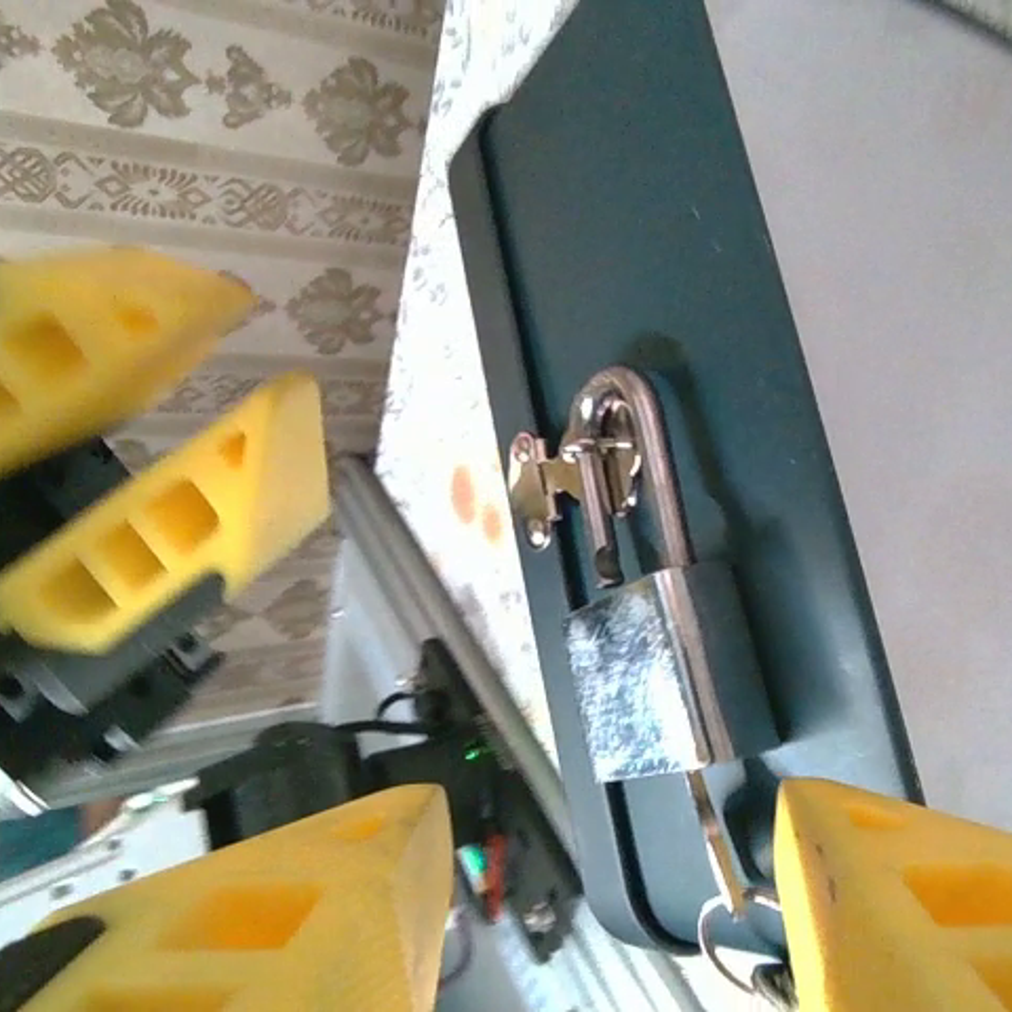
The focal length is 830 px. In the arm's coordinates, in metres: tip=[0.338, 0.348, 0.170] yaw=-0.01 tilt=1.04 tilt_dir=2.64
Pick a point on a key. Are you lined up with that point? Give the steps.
Key: at (734, 903)
Going straight down, the gripper lands at: (801, 765)
Gap right in the image ≈ -0.010 m
Gap up in the image ≈ -0.022 m
Image right, in the arm's axes = (cos(yaw), sin(yaw)) = (cos(-0.01), sin(-0.01)) = (1.000, -0.010)
Image up, in the arm's axes = (-sin(yaw), cos(yaw)) = (0.010, 1.000)
Move = gap right × image right + gap up × image up = -0.010 × (1.000, -0.010) + (-0.022) × (0.010, 1.000) = (-0.010, -0.022) m
New position = tip + move = (0.338, 0.348) + (-0.010, -0.022) = (0.328, 0.326) m
Distance to move = √((-0.010)² + (-0.022)²) = 0.024 m
Lined up (within 0.02 m)? 0.024 ≥ 0.02, so no
